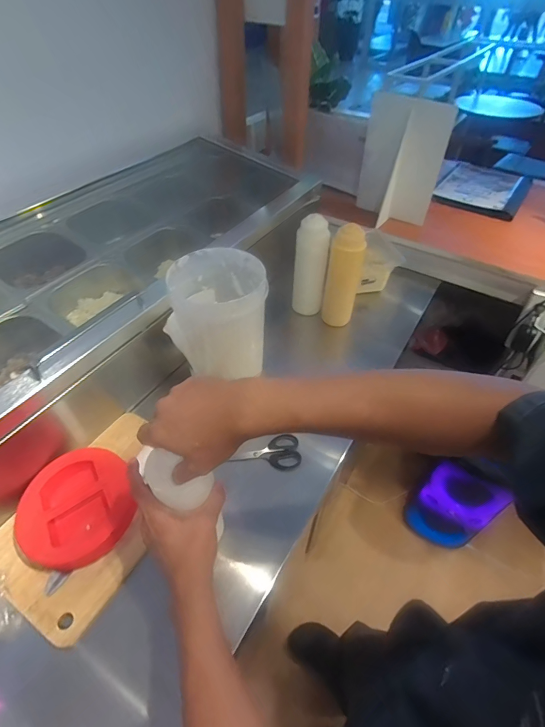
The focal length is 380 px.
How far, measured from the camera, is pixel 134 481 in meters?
0.428

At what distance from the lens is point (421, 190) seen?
3.398 ft

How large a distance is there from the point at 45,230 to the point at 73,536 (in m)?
0.602

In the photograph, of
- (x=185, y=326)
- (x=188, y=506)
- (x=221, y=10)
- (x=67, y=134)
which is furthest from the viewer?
(x=67, y=134)

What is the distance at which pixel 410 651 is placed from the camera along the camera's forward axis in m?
0.500

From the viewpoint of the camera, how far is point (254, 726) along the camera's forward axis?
31.0 centimetres

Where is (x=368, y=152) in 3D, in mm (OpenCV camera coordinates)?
(263, -577, 1036)

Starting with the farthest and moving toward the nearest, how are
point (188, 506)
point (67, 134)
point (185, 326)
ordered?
1. point (67, 134)
2. point (185, 326)
3. point (188, 506)

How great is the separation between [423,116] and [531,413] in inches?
35.35

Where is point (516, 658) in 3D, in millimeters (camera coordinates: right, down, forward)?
(169, 205, 263)

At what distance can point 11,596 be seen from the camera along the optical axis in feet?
1.611

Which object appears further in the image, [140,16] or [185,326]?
[140,16]

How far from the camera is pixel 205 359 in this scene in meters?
0.657

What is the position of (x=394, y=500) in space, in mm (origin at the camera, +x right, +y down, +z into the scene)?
(466, 521, 1446)

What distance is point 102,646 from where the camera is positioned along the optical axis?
2.312 feet

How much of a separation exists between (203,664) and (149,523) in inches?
5.53

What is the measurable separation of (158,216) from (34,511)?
2.212 feet

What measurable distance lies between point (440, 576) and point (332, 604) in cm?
41.1

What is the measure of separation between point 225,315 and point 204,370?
4.90 inches

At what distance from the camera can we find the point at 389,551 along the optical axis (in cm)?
139.1

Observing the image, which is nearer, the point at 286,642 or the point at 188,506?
the point at 188,506

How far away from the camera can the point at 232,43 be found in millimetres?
1058
